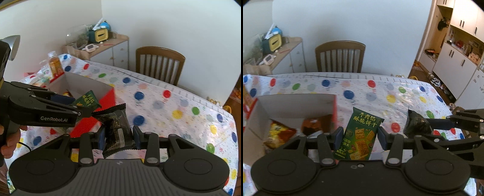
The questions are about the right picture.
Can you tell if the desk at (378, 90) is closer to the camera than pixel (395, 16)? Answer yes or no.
yes
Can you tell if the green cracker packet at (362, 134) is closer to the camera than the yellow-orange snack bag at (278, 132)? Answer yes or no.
yes
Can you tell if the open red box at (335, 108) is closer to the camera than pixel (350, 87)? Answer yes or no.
yes
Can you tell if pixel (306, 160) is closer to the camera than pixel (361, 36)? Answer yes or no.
yes
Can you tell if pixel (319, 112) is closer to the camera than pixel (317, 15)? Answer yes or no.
yes
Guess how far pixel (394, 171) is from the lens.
52mm
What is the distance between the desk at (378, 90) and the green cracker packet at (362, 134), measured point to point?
367mm
